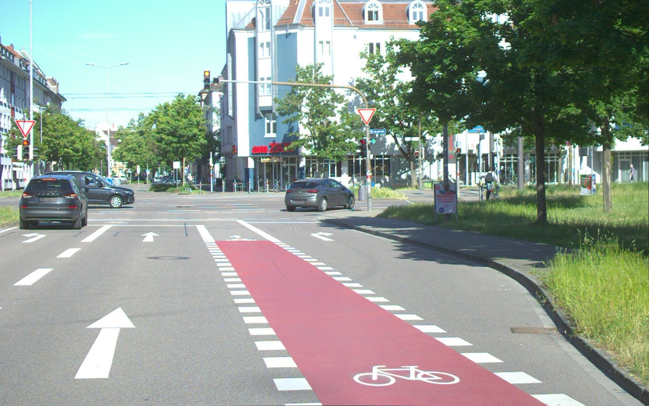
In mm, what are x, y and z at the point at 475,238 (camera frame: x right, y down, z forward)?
(3682, 953, 27851)

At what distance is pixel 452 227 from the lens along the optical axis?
33134mm

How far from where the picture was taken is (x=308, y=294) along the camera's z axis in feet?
52.6

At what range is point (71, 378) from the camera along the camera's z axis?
363 inches

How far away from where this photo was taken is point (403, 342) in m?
11.3

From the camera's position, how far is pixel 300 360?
10.2 m

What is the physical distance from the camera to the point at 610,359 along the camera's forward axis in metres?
9.77

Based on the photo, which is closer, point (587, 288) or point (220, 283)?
point (587, 288)

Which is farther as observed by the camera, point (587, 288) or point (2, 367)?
point (587, 288)

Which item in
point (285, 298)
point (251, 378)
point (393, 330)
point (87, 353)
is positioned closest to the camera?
point (251, 378)

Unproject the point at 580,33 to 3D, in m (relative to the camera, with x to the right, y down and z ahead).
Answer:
(4.34, -2.77, 19.49)

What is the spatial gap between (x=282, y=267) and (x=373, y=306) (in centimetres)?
617

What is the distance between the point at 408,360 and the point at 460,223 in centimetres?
2329

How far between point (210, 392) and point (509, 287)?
9330 millimetres

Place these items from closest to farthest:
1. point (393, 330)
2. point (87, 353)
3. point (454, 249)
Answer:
point (87, 353) < point (393, 330) < point (454, 249)

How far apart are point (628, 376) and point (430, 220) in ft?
91.1

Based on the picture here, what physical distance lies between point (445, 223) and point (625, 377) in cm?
2533

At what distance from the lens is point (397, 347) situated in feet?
35.8

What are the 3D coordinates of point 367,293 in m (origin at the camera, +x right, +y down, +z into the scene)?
(0.64, 1.32, 16.29)

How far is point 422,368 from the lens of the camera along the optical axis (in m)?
9.71

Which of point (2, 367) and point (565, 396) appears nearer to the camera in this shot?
point (565, 396)

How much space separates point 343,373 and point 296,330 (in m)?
2.76

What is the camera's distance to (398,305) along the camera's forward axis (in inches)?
583
